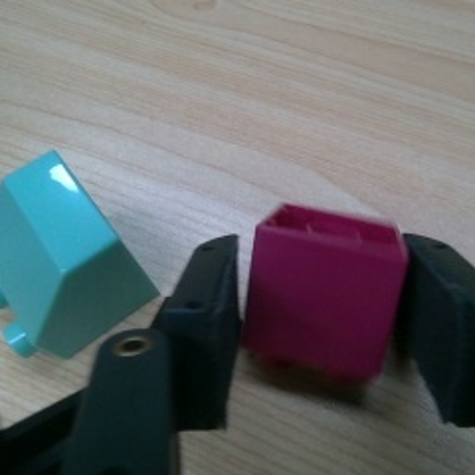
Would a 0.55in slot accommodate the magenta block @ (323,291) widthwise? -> no
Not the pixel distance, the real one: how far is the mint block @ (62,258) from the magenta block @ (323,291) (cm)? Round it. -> 5cm
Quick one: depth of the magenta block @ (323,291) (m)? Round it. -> 0.08m
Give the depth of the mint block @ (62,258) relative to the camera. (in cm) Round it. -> 9cm
